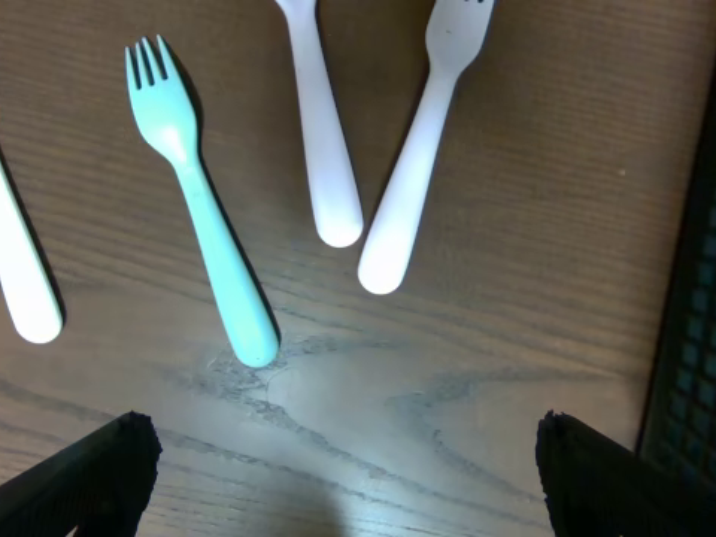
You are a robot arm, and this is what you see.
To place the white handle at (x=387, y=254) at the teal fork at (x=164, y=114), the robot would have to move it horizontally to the left in the image.
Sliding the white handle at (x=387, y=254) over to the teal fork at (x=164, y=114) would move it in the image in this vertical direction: up.
